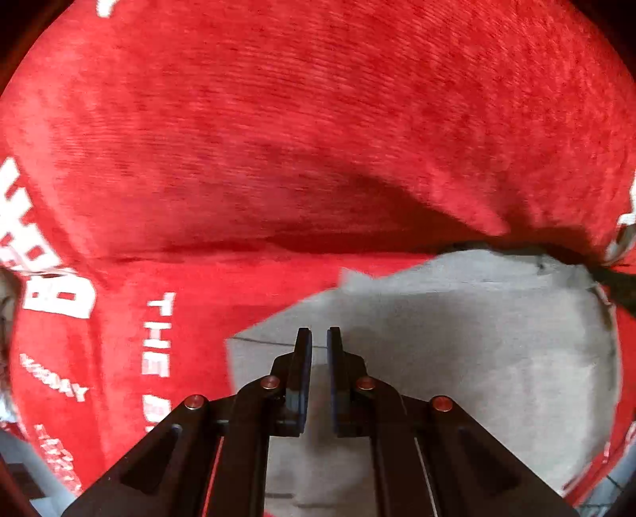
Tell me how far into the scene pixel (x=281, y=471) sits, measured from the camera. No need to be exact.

14 cm.

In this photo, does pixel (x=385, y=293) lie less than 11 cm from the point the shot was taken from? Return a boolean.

False

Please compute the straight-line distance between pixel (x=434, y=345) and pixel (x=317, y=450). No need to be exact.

12 cm.

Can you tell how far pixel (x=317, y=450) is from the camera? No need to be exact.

14 cm.

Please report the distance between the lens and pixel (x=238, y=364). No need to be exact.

18 cm.

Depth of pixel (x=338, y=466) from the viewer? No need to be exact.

14 cm.

